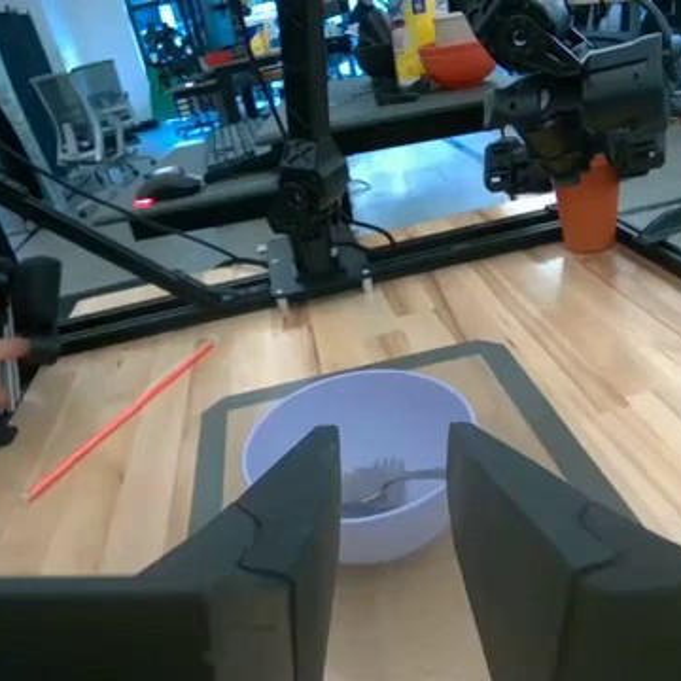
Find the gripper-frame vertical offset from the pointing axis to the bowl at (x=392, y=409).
Down: 14.5 centimeters
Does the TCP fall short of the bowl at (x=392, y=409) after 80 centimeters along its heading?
No
